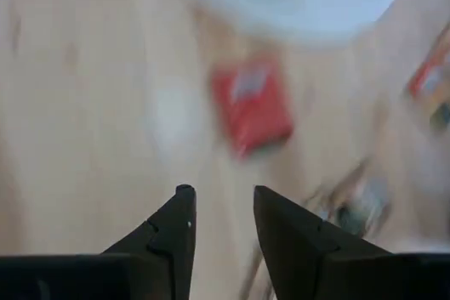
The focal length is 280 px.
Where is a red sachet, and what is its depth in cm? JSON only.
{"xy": [252, 107], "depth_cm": 22.7}
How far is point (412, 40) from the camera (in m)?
0.315
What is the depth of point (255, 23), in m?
0.236
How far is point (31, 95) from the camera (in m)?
0.173
